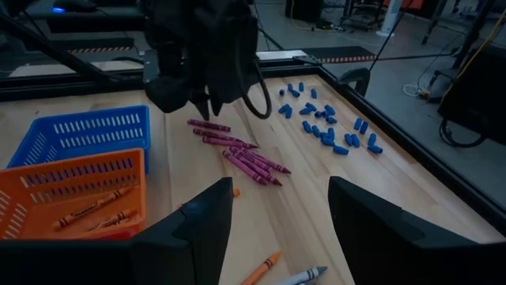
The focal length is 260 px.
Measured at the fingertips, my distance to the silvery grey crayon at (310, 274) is 19.9 centimeters.
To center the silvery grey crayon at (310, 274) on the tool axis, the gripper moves 4.5 centimeters right and 16.4 centimeters down.
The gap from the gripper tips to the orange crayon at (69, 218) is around 29.8 centimeters.
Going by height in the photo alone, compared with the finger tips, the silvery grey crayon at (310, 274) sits lower.
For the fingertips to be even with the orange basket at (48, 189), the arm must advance 17.0 centimeters.
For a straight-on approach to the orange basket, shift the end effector 26.1 centimeters left and 10.4 centimeters down.
